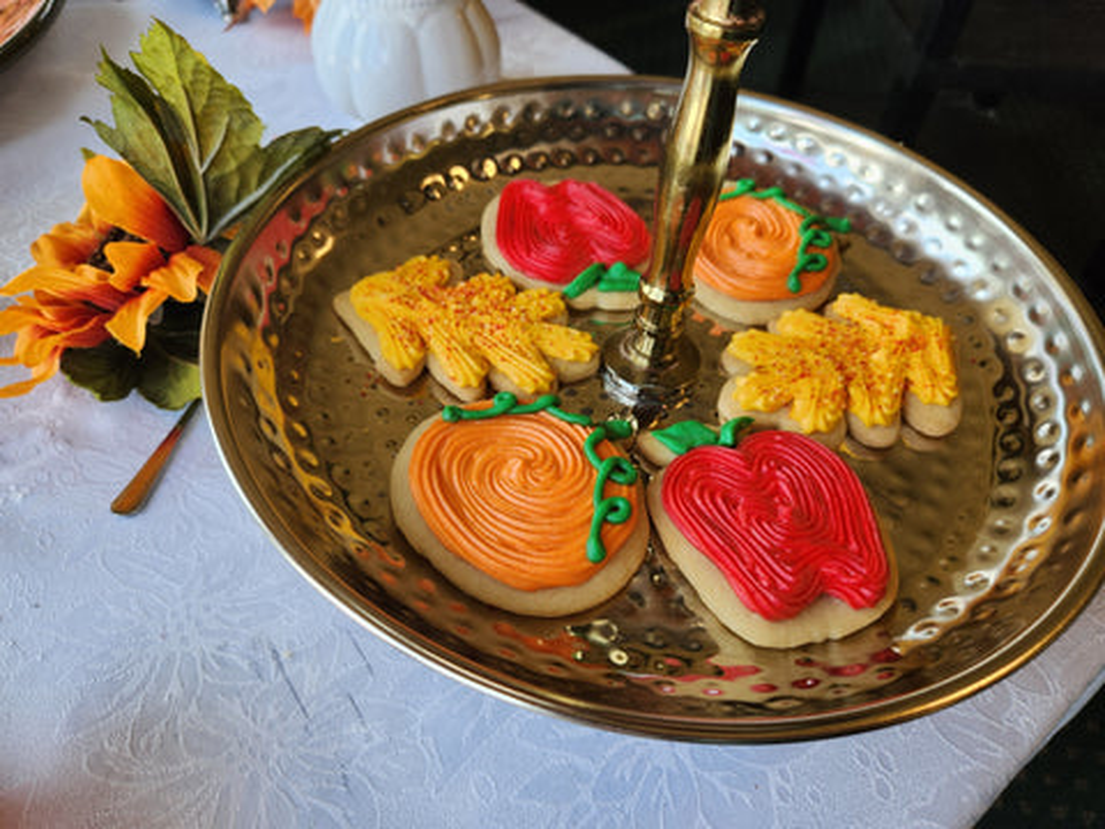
Determine whether the red apple cookie seen at (x=774, y=540) is narrower than 10 cm. (yes/no) Yes
What's the grasp width for the orange pumpkin cookie seen at (x=523, y=505)? Roughly is fine. Around 8 cm
How long does the decorated sugar cookie seen at (x=466, y=330) measure from end to end? Roughly is fine. Around 9 cm
